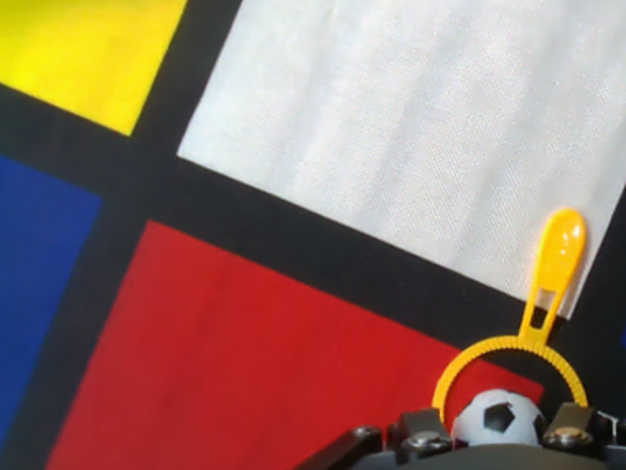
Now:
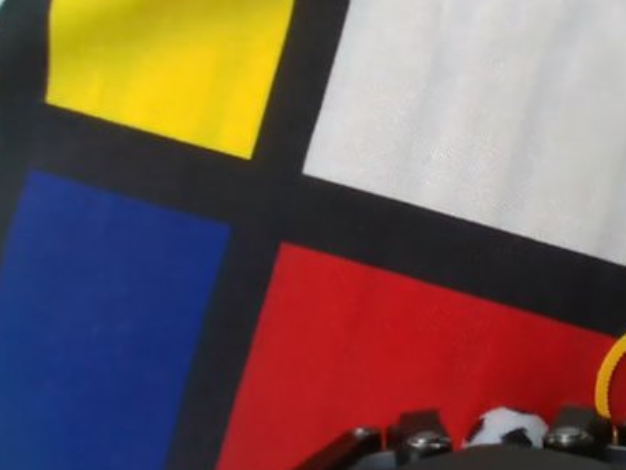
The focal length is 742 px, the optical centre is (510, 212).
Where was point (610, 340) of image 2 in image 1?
[453, 351]
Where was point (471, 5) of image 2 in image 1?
[360, 13]
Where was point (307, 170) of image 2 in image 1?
[182, 153]
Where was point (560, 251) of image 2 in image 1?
[417, 259]
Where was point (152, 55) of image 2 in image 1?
[48, 25]
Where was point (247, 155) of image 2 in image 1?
[128, 132]
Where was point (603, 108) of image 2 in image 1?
[474, 126]
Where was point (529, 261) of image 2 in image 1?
[386, 266]
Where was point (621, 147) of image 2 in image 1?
[487, 166]
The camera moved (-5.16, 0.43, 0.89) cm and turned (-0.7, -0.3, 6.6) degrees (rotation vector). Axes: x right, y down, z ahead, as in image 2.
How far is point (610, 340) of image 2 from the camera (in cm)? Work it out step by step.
In image 1: (453, 351)
Lens distortion: small
Without the rotation = (453, 351) rotated by (0.7, 0.3, -6.6) degrees = (473, 347)
Parallax in x = 473 - 610 = -137 px
Pixels from centre = 473 - 510 = -37 px
Depth = (focal length * move right - pixels from centre * move ahead) / parallax = (742 * (-5.16) - (-37) * 0.89) / (-137) = (-3828.72 - (-32.93)) / (-137) = -3795.79 / (-137) = 27.7 cm
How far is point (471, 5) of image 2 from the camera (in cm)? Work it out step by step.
In image 1: (360, 13)
Lens distortion: small
Without the rotation = (360, 13) rotated by (0.7, 0.3, -6.6) degrees = (341, 22)
Parallax in x = 341 - 471 = -130 px
Pixels from centre = 341 - 510 = -169 px
Depth = (focal length * move right - pixels from centre * move ahead) / parallax = (742 * (-5.16) - (-169) * 0.89) / (-130) = (-3828.72 - (-150.41)) / (-130) = -3678.31 / (-130) = 28.3 cm
